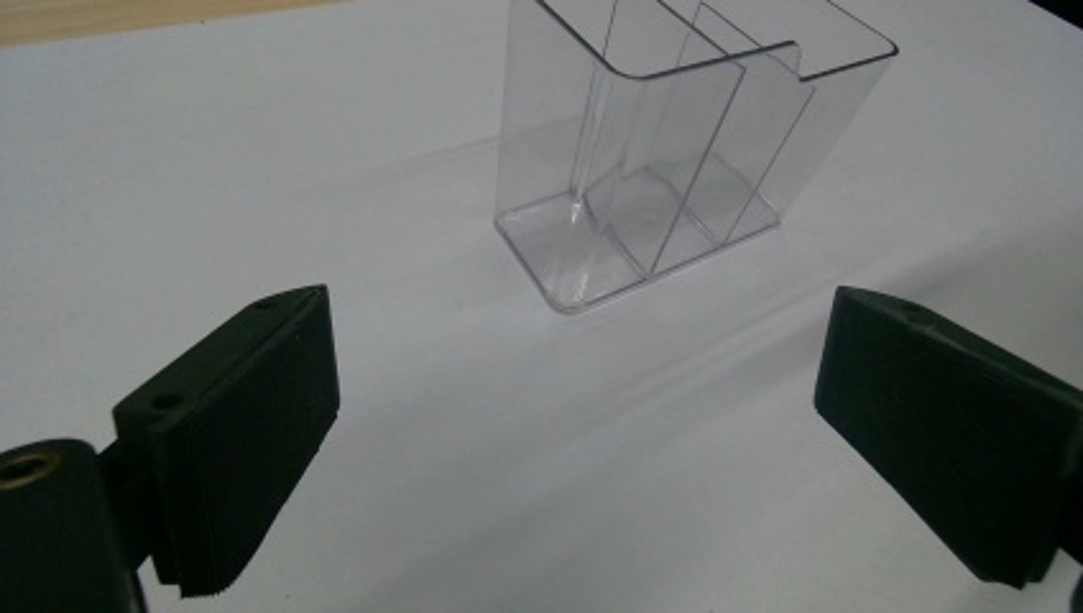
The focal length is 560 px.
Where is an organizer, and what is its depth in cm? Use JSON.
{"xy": [683, 100], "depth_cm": 14.7}
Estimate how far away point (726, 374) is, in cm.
20.7
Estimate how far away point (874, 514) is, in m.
0.183
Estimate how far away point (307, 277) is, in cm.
20.9
